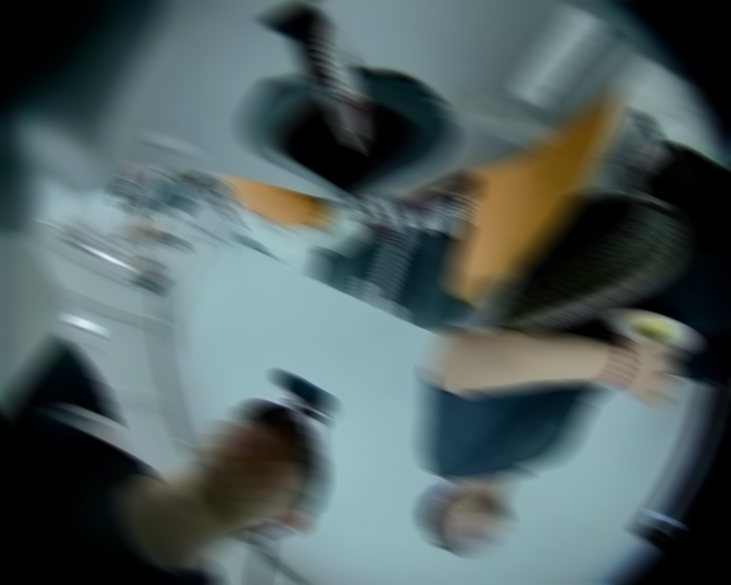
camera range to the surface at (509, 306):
23.5 centimeters
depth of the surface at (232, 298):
110.5 centimeters
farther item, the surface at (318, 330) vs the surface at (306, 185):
The surface at (318, 330)
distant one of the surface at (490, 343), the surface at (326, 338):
The surface at (326, 338)
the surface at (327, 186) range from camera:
8.3 centimeters
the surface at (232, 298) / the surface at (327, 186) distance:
135.3 centimeters
